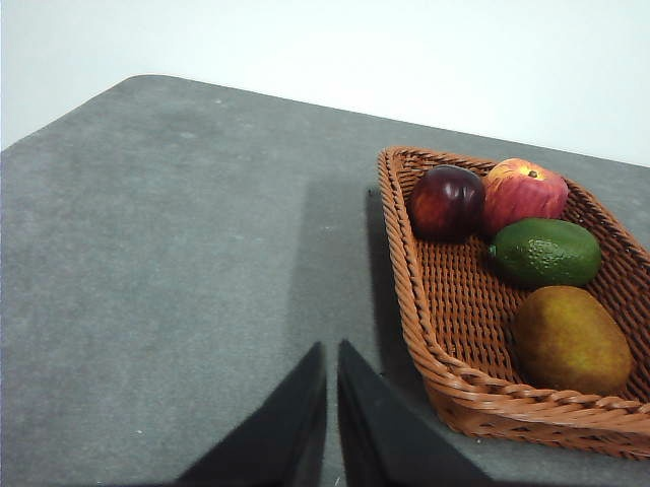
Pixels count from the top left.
Operator: Dragging the red apple located at [522, 193] to the right in the image: toward the centre or away from the centre?
Robot: away from the centre
Operator: If you index the photo as a matrix with rows counted from the top, does the golden oval fruit located at [572, 338] sit in a later row than the green fruit located at [543, 251]?
Robot: yes
Operator: Is the red apple located at [522, 193] closer to the image's left edge than to its right edge?
Robot: no
Operator: Does dragging the brown wicker basket located at [477, 392] rightward take it away from the middle of the image?
Robot: yes
Operator: In a frame centered on the green fruit located at [543, 251] with image x pointing right, is the x coordinate of the dark purple fruit located at [445, 201] positive or negative?
Robot: negative
Operator: Suppose the brown wicker basket located at [477, 392] gets flicked horizontally so it leaves the picture as soon as possible. Does it go right or left?
Robot: right
